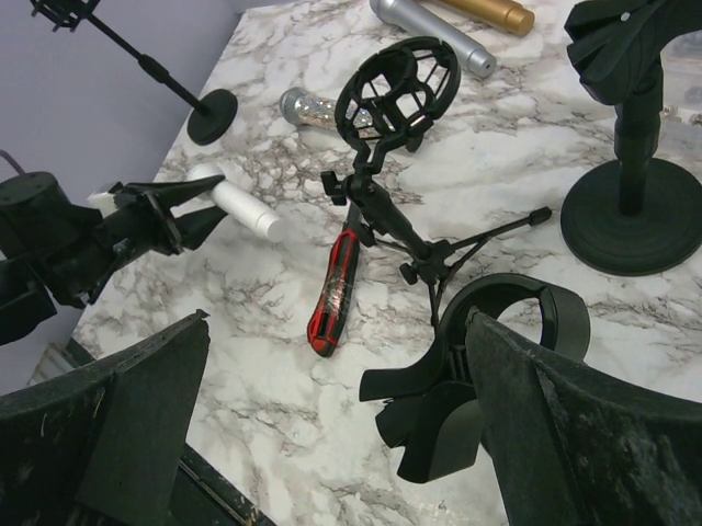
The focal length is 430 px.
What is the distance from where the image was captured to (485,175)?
0.46 m

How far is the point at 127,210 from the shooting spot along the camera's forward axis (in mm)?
473

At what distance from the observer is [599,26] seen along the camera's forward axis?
210mm

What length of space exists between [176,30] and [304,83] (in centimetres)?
33.6

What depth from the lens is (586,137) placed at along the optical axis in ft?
1.38

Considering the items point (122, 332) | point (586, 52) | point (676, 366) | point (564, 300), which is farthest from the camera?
point (122, 332)

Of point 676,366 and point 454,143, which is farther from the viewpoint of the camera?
point 454,143

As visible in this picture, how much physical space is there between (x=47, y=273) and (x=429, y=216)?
1.294ft

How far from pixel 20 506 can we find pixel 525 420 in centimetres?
9.5

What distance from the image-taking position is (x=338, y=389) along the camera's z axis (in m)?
0.46

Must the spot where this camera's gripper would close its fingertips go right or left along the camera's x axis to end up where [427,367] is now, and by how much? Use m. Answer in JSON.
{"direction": "right", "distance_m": 0.036}

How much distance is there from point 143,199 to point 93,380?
0.43m

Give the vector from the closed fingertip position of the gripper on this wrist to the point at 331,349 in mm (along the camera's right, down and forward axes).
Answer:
(-18, 72, 322)

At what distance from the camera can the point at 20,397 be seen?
8.0 centimetres

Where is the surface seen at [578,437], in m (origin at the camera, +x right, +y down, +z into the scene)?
(0.039, 0.030, 0.074)

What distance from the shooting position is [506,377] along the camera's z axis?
0.355ft

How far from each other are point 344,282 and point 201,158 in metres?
0.41

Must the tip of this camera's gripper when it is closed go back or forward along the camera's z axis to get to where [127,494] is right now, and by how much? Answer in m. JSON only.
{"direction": "back", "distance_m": 0.055}

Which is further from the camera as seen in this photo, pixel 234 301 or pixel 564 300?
pixel 234 301

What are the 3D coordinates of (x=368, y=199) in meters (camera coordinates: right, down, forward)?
(0.009, -0.044, 0.289)

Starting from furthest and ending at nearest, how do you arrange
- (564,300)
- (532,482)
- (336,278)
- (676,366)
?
(336,278), (676,366), (564,300), (532,482)

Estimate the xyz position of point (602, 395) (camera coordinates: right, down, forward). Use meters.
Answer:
(0.044, 0.023, 0.075)

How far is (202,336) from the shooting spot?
0.14 m

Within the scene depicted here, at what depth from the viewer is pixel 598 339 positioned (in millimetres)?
356

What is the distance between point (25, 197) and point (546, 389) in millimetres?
452

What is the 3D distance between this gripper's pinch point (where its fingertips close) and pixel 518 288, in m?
0.07

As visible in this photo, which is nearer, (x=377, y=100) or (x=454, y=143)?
(x=377, y=100)
